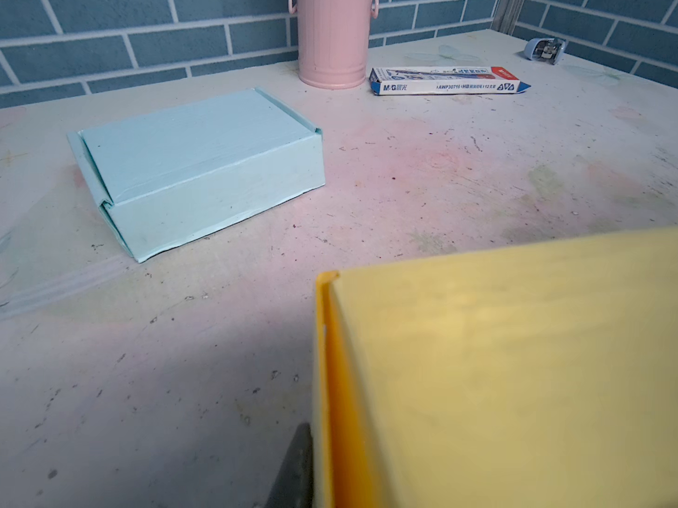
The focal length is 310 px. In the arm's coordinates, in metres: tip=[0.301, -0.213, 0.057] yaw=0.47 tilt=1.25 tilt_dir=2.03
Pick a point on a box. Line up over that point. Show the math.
Box: pixel (189, 167)
Spot straight below the gripper: (327, 436)
Gap right in the image ≈ -0.089 m
Gap up in the image ≈ 0.153 m
Image right, in the arm's axes = (cos(yaw), sin(yaw)) = (cos(0.47), sin(0.47)) = (0.892, 0.453)
Image up, in the arm's axes = (-sin(yaw), cos(yaw)) = (-0.453, 0.892)
Move = gap right · image right + gap up · image up = -0.089 · (0.892, 0.453) + 0.153 · (-0.453, 0.892) = (-0.149, 0.096) m
Target = tip + move = (0.301, -0.213) + (-0.149, 0.096) = (0.152, -0.117) m
Length of the move = √((-0.149)² + 0.096²) = 0.177 m
Already lined up (within 0.02 m)? 0.177 ≥ 0.02, so no
